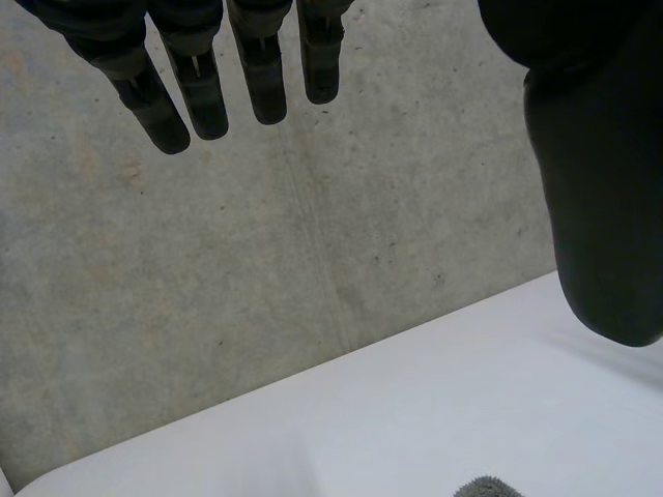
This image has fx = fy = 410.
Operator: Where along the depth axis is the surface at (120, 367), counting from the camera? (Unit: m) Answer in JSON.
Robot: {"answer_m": 0.651}
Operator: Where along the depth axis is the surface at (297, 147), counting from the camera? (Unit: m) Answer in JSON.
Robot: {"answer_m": 0.690}
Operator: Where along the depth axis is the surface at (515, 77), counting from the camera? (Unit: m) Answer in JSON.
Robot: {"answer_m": 0.786}
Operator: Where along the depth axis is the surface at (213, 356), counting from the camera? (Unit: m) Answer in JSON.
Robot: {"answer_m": 0.689}
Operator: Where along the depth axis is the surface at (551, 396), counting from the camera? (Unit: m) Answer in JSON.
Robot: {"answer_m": 0.493}
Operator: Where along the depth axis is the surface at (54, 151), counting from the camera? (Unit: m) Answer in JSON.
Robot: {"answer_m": 0.594}
